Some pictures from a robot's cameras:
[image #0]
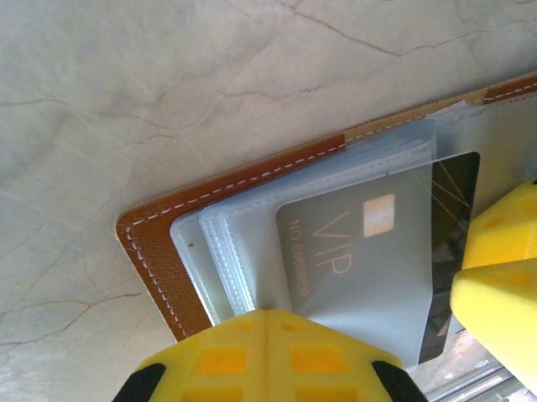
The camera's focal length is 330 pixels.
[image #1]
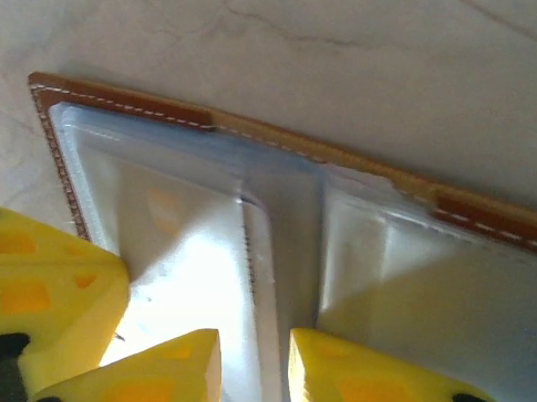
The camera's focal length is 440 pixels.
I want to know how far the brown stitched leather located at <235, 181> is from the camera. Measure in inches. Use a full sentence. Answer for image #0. Relative to the camera, the brown stitched leather located at <235, 181> sits at a depth of 3.1 in.
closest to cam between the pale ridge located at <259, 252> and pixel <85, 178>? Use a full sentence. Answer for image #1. In the comparison between the pale ridge located at <259, 252> and pixel <85, 178>, the closer to the camera is the pale ridge located at <259, 252>.
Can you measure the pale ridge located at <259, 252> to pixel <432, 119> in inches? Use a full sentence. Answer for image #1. A string stretched from the pale ridge located at <259, 252> to pixel <432, 119> would measure 1.6 in.
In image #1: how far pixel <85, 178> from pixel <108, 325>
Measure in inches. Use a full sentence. The real-world distance between pixel <85, 178> and pixel <108, 325> is approximately 1.5 in.
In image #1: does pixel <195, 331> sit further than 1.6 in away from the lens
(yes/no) Yes.
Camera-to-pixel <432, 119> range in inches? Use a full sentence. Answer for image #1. Along the camera's viewing axis, pixel <432, 119> is 2.4 in out.
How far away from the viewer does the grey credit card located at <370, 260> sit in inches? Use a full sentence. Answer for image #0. The z-distance from the camera to the grey credit card located at <370, 260> is 3.8 in.
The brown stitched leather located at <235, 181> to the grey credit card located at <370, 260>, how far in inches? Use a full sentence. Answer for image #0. Between the brown stitched leather located at <235, 181> and the grey credit card located at <370, 260>, the distance is 1.9 in.
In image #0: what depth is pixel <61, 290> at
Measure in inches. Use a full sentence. Pixel <61, 290> appears at a camera distance of 3.0 in.
